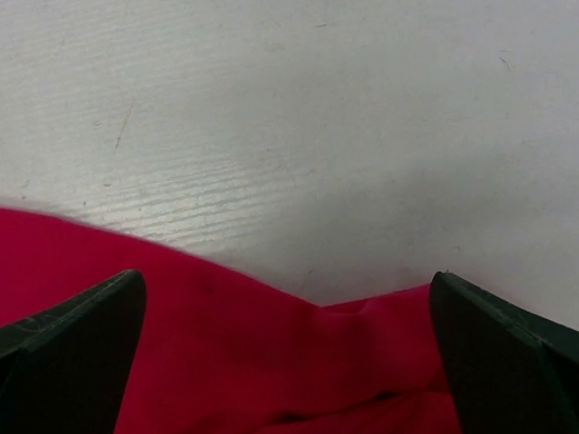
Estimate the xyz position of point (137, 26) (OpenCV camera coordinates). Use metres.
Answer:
(-0.062, -0.078, 0.194)

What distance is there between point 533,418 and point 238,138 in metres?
0.145

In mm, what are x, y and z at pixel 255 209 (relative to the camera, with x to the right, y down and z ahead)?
(-14, -3, 196)

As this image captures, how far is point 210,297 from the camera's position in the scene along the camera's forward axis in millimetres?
188

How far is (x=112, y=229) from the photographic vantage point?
0.193m

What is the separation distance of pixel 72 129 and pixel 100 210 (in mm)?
35

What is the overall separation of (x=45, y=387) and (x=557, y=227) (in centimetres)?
19.7

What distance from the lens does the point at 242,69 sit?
0.196m

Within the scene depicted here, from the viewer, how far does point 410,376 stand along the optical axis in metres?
0.176

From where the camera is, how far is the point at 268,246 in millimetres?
196

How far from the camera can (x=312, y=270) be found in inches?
7.75

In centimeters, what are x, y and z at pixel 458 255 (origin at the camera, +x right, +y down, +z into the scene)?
(7.0, 1.6, 19.9)

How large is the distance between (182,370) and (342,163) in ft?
0.342

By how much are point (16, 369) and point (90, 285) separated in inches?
4.42

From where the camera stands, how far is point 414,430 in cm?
16.9

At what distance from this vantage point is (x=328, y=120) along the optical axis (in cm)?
19.7

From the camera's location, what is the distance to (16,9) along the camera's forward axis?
7.53 inches

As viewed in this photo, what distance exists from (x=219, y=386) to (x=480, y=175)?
0.136m
